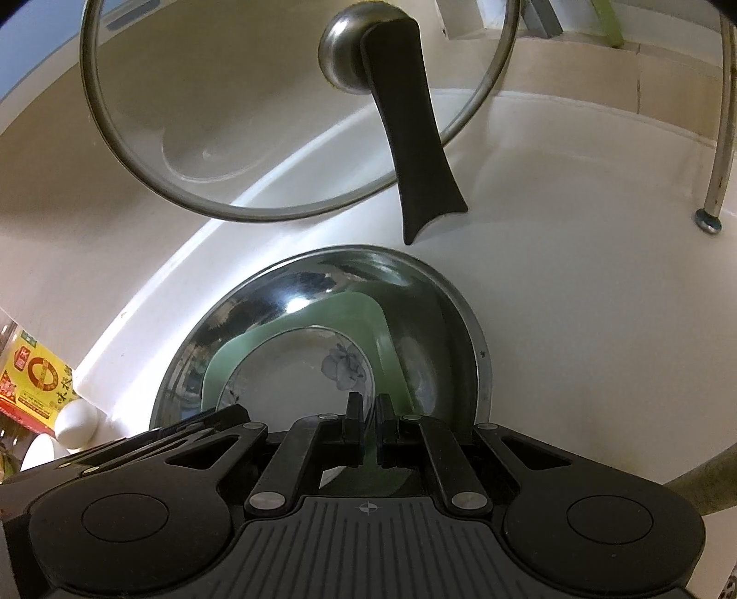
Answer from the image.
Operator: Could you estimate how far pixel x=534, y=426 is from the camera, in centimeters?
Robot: 15.3
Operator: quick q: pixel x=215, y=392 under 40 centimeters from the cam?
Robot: Yes
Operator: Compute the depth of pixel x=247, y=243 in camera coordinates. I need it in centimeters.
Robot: 31.2
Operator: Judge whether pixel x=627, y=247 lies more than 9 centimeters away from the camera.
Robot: Yes
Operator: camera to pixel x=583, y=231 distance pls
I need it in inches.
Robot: 8.3
